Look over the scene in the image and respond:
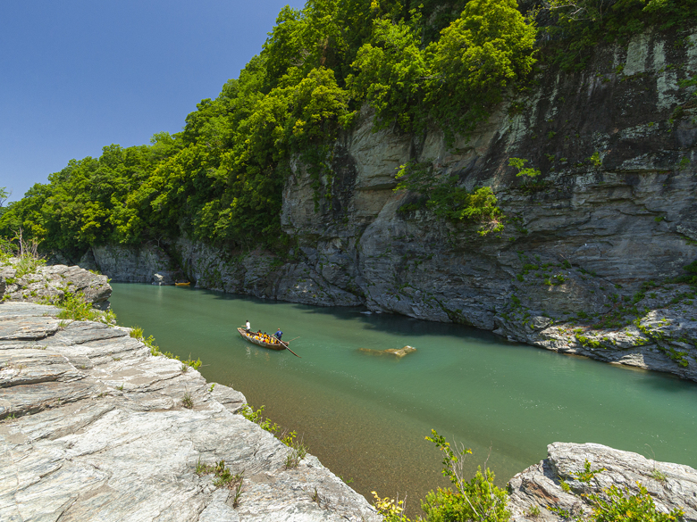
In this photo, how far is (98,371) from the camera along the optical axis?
6.70m

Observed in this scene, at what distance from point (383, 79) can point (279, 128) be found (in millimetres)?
10236

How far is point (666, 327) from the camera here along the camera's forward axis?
10907 millimetres

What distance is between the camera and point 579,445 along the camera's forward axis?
17.8 ft

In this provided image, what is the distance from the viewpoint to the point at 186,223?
36.7 m

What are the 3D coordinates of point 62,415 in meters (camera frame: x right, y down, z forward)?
(-4.09, 2.21, 4.88)

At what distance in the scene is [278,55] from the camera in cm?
2832

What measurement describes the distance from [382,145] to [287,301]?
1407 cm

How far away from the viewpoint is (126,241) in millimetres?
41007

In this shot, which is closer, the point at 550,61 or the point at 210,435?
the point at 210,435

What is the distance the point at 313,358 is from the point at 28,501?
1059 centimetres

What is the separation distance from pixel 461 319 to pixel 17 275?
18.6 meters

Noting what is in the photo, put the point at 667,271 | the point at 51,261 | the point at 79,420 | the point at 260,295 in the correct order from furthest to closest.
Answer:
1. the point at 51,261
2. the point at 260,295
3. the point at 667,271
4. the point at 79,420

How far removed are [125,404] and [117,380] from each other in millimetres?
1176

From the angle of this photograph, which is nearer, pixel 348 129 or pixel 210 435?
pixel 210 435

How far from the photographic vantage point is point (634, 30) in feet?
41.7

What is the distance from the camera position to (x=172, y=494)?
3.61m

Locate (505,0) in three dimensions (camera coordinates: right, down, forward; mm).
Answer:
(6834, -11343, 14256)

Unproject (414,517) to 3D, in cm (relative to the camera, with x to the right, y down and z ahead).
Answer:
(110, 428, 558)

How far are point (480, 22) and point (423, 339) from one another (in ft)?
46.7

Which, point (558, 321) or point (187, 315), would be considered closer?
point (558, 321)

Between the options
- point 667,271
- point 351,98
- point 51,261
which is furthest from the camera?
point 51,261

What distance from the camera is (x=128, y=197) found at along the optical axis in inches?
1656
